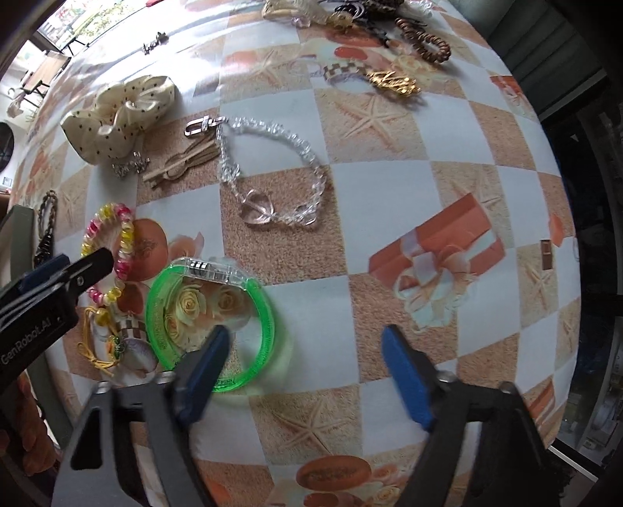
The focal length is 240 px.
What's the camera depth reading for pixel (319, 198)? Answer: around 0.130 meters
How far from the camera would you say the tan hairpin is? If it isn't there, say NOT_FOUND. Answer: around 0.132 meters
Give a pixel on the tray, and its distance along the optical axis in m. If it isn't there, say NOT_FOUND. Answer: NOT_FOUND
